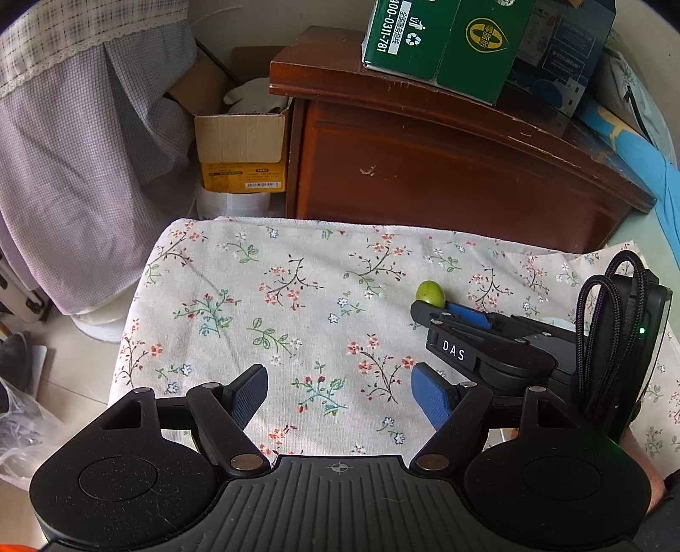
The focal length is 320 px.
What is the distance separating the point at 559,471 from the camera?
0.156 ft

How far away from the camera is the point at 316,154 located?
0.269 meters

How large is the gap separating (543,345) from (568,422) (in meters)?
0.134

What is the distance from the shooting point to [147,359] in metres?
0.209

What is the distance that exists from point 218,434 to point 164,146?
0.400 metres

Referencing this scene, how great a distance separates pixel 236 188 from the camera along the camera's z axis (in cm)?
44.9

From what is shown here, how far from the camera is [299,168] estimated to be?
29.2 cm

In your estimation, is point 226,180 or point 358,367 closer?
point 358,367

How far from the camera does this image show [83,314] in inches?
18.37

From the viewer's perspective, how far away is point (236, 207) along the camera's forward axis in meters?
0.456

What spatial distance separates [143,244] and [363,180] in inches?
13.06

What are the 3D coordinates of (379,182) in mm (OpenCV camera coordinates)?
(37, -107, 293)

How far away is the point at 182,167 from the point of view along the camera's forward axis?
1.303 feet

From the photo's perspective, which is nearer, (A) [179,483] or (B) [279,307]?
(A) [179,483]

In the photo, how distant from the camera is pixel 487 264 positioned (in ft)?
1.057

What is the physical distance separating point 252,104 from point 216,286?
37.8 cm

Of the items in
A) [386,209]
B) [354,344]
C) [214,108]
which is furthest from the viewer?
[214,108]

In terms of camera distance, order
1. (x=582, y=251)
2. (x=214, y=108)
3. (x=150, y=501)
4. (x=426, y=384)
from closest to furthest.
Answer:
(x=150, y=501), (x=426, y=384), (x=582, y=251), (x=214, y=108)

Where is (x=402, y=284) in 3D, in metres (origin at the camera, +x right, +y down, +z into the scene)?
(0.058, -0.008, 0.298)

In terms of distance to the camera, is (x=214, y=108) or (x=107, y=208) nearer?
(x=107, y=208)

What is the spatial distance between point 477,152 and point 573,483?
0.938ft

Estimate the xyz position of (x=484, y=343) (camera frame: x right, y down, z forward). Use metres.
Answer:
(0.081, 0.028, 0.166)

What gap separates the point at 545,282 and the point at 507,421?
0.338m
